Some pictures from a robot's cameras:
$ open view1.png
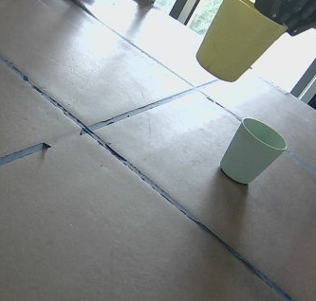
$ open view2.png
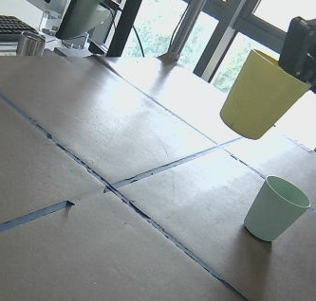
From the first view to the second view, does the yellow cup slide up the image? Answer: No.
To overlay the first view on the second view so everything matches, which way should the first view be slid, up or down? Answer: Down.
